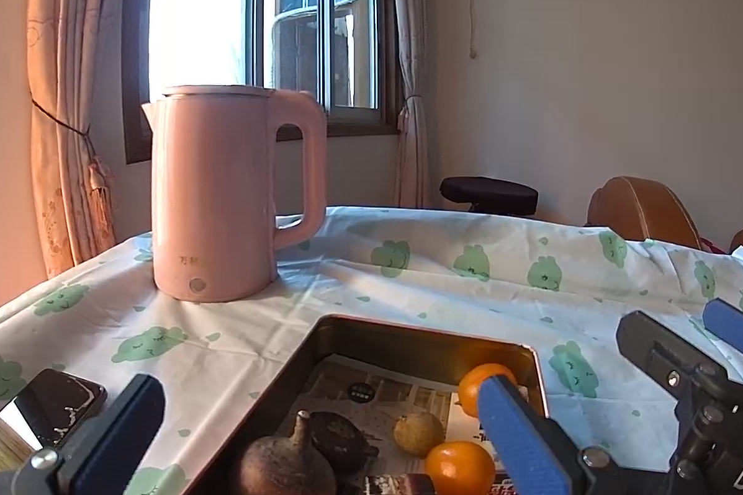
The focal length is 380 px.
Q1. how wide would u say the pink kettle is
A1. 18.1 centimeters

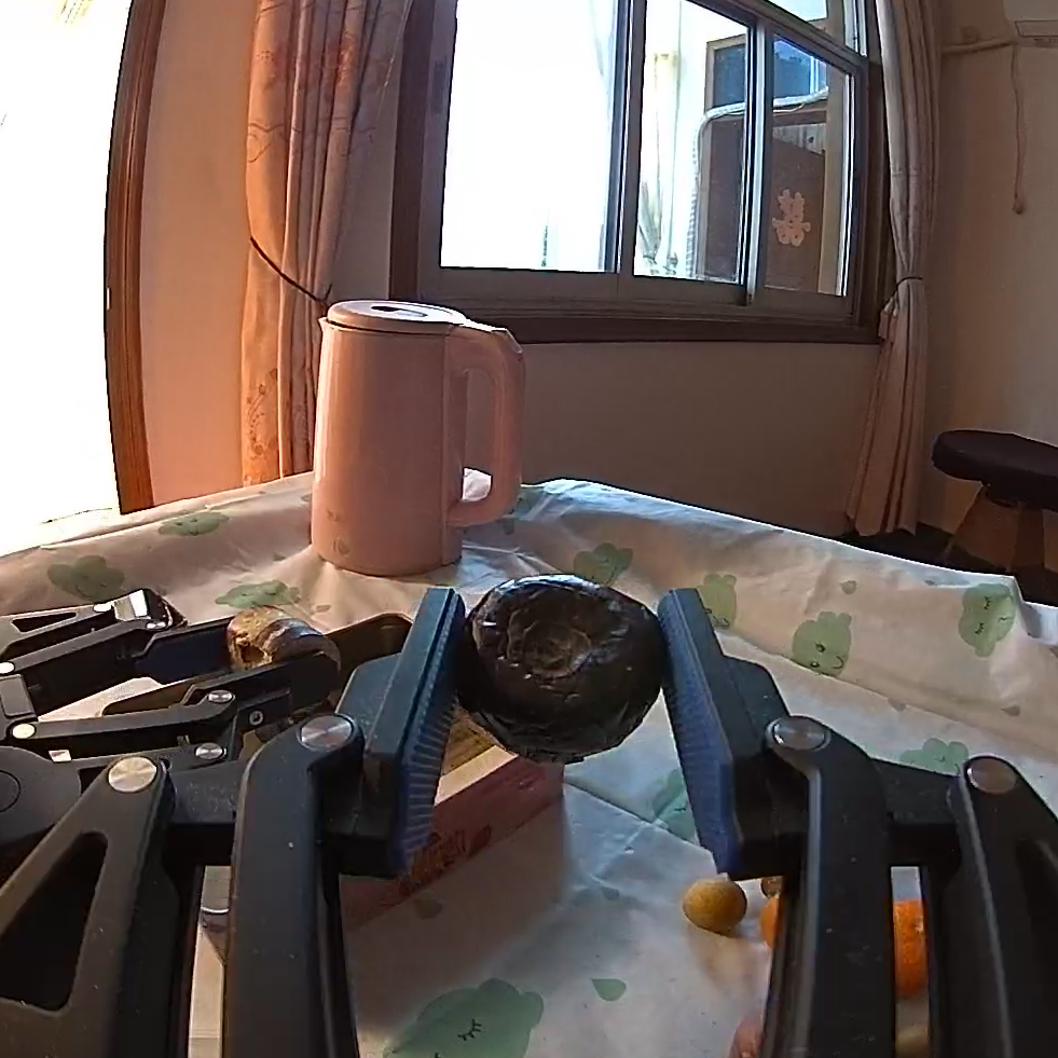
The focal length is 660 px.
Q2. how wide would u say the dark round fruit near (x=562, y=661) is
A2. 3.3 centimeters

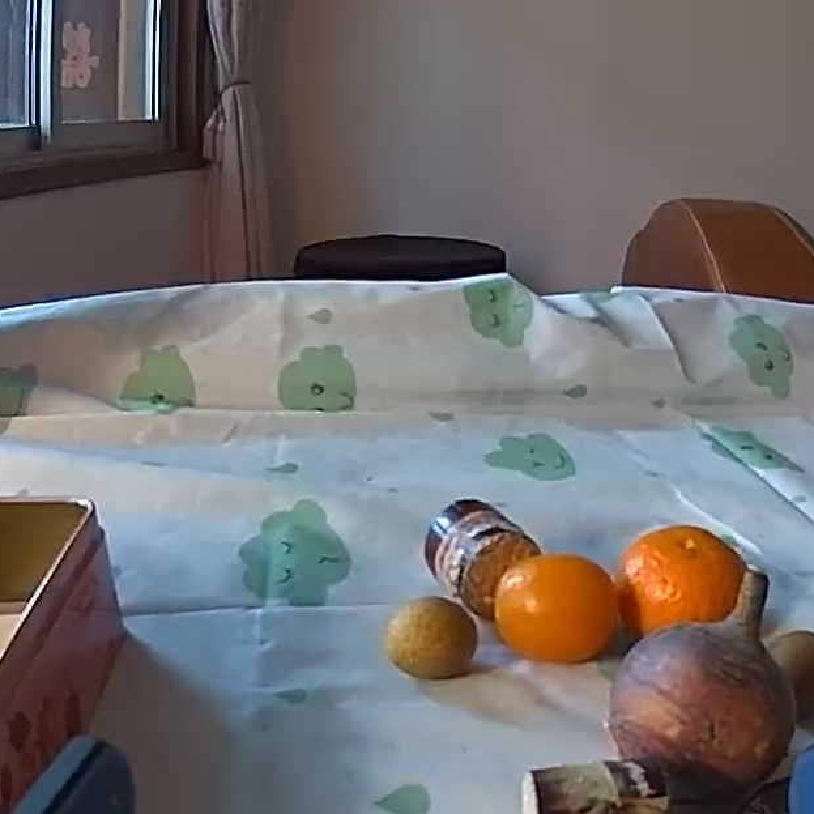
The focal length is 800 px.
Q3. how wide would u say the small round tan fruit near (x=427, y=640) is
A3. 2.8 centimeters

